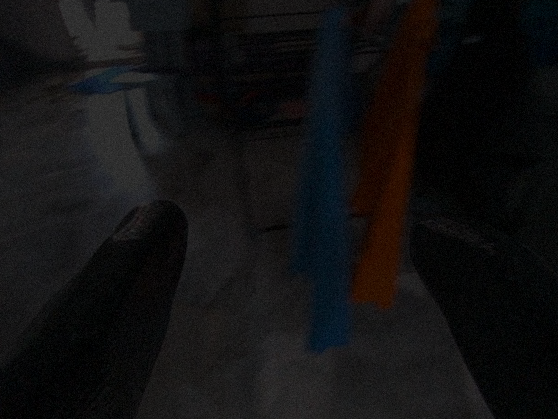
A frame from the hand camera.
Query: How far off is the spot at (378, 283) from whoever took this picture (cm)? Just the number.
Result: 71.8
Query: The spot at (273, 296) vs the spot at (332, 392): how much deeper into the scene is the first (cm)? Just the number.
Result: 20.9
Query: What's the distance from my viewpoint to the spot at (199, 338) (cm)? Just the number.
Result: 95.3
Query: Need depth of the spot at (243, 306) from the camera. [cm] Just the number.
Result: 103.8
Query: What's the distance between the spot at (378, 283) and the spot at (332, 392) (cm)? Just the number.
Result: 31.5
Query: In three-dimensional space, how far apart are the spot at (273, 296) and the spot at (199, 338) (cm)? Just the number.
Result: 23.2
